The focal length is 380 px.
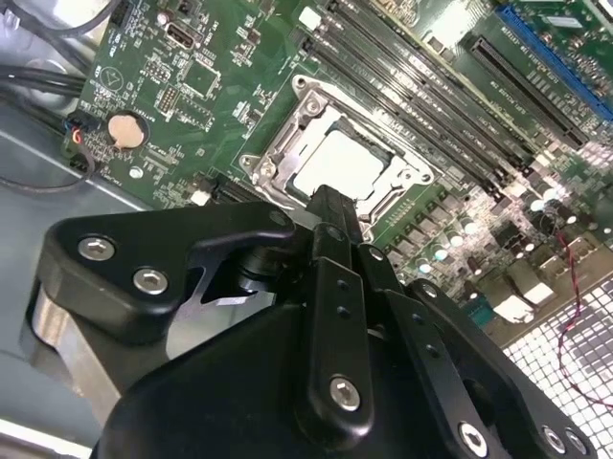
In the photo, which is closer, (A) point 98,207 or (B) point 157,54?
(B) point 157,54

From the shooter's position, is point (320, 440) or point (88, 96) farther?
point (88, 96)

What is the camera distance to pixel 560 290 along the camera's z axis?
0.811ft

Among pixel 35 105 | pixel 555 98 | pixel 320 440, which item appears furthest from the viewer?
pixel 35 105

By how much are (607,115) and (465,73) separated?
0.08 meters

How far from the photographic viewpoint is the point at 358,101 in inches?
8.24

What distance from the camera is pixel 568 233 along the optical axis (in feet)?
0.80

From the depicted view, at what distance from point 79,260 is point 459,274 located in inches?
10.22

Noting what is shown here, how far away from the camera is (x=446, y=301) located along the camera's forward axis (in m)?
0.12

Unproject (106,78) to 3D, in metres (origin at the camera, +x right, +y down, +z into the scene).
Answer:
(-0.110, -0.082, 0.208)

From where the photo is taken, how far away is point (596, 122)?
8.46 inches

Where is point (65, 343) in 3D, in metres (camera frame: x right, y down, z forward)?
(-0.045, 0.022, 0.071)

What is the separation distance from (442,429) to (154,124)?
21.5 centimetres

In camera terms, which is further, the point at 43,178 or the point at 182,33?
the point at 43,178

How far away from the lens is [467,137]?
0.22 m

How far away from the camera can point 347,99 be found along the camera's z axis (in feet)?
0.69

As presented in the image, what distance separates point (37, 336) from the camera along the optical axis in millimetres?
76

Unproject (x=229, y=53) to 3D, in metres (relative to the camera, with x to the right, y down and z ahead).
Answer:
(-0.040, -0.093, 0.199)

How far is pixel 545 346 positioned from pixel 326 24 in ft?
0.77

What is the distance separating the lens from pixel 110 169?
237 millimetres

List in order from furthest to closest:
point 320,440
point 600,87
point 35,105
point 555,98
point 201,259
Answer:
point 35,105 > point 555,98 > point 600,87 > point 201,259 > point 320,440

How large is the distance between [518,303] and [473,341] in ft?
0.59

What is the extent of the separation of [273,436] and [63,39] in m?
0.25
